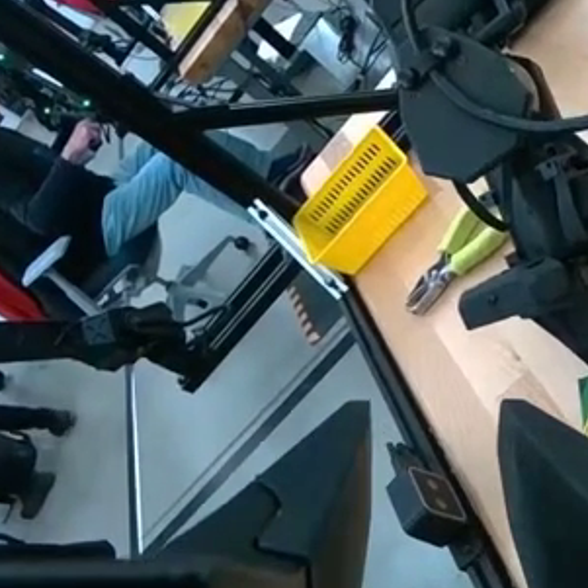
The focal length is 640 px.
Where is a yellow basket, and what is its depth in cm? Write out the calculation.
Position in the image: (335, 217)
Edges: (310, 258), (405, 156)
Size in the image = √((405 - 310)² + (258 - 156)²) = 139 px
Physical size ≈ 15.6 cm
Distance = focal length · physical size / size in the image = 640 · 15.6 / 139 = 71.8 cm
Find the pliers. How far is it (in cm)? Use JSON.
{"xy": [460, 262], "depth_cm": 58.7}
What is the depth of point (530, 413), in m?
0.10
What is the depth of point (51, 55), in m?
0.60
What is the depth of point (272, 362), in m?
2.45
